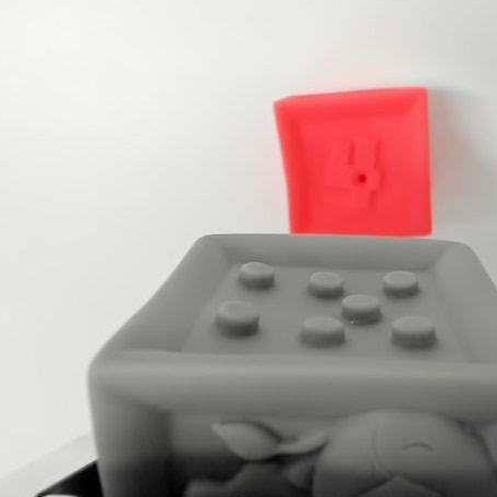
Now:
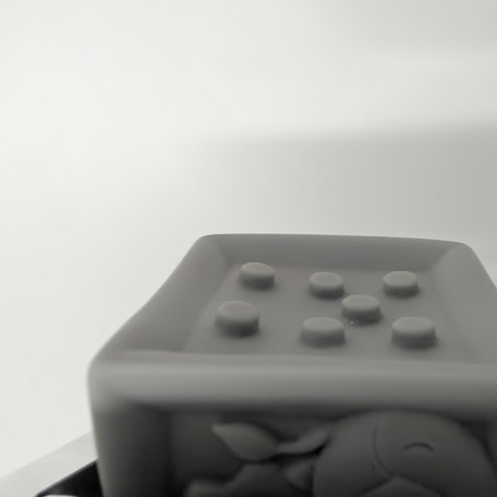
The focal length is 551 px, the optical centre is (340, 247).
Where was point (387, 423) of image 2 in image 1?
moved
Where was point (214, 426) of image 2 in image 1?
moved
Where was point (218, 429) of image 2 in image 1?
moved
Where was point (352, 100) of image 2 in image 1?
hidden
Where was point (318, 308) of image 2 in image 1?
moved
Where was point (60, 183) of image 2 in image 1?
[61, 310]
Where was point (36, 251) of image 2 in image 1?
[20, 351]
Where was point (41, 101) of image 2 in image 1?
[71, 249]
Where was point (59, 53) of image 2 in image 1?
[99, 221]
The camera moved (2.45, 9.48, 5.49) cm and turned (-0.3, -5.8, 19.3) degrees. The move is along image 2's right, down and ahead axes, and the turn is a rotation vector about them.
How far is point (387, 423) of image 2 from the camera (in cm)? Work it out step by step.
Same point in image 1: it moved, so can't triangulate
Depth ~ 6.7 cm
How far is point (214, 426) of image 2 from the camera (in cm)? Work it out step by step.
Same point in image 1: it moved, so can't triangulate
Depth ~ 6.8 cm
